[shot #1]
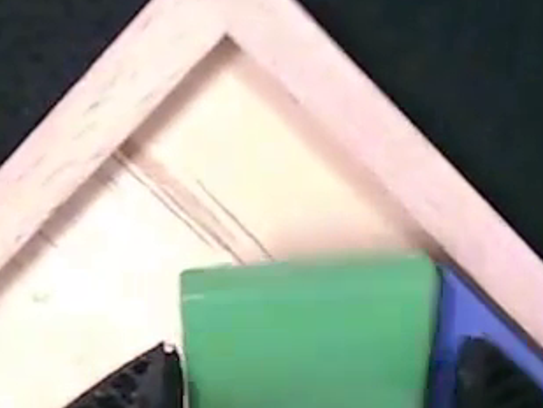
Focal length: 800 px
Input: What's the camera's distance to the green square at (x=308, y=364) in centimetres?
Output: approx. 12.5 centimeters
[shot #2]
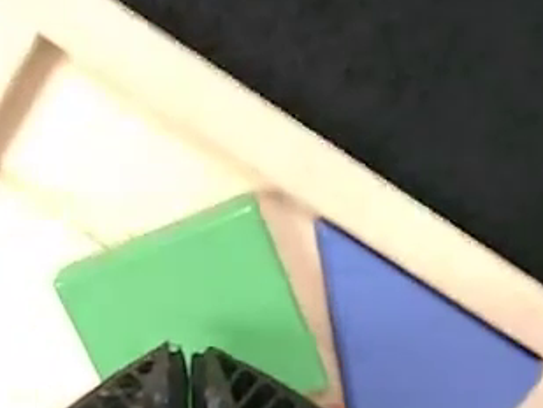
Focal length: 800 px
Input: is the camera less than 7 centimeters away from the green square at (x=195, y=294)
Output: no
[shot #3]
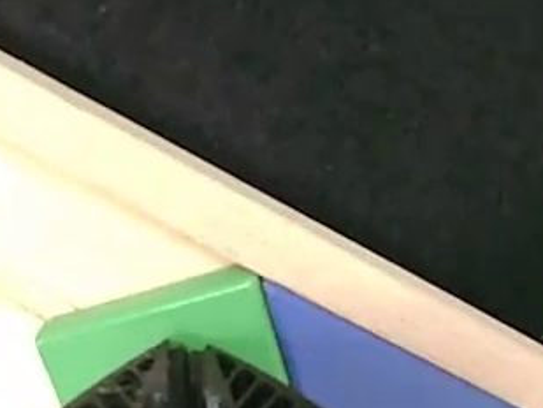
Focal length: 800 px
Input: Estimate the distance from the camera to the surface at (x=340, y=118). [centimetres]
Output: approx. 12.4 centimeters
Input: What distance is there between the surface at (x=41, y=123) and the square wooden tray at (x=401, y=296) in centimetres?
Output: approx. 6.0 centimeters
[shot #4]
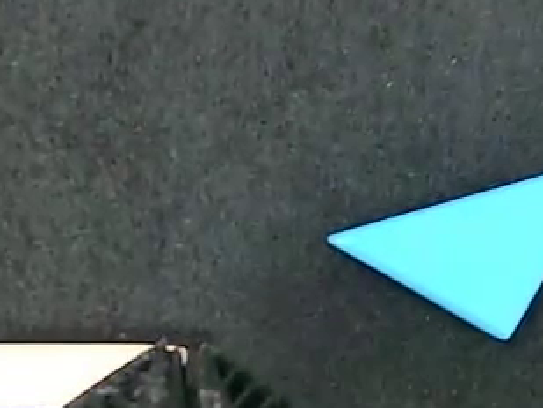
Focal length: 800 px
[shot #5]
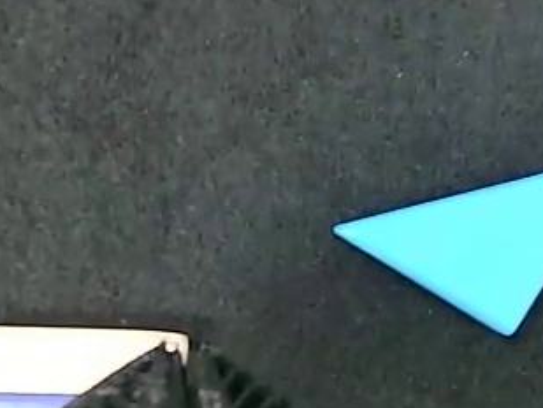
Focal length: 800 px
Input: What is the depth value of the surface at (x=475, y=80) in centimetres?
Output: approx. 14.0 centimeters
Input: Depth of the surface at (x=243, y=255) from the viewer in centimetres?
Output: approx. 14.1 centimeters
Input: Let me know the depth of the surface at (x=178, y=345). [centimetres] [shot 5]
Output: approx. 13.8 centimeters
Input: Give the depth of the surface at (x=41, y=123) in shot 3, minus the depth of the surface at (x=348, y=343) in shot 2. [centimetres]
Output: -2.0 centimeters
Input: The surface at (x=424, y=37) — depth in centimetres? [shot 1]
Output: approx. 13.0 centimeters
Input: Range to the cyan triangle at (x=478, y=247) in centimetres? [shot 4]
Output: approx. 13.8 centimeters
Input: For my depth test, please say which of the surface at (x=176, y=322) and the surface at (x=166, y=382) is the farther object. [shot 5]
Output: the surface at (x=176, y=322)
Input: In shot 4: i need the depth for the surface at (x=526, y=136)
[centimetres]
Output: approx. 14.1 centimeters
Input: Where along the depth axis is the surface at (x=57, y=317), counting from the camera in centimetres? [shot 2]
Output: approx. 13.9 centimeters
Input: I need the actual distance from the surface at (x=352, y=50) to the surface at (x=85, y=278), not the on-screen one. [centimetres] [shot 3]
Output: approx. 5.5 centimeters
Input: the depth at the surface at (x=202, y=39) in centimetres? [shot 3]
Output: approx. 12.0 centimeters
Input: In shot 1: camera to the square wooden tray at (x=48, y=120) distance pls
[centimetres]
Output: approx. 12.4 centimeters
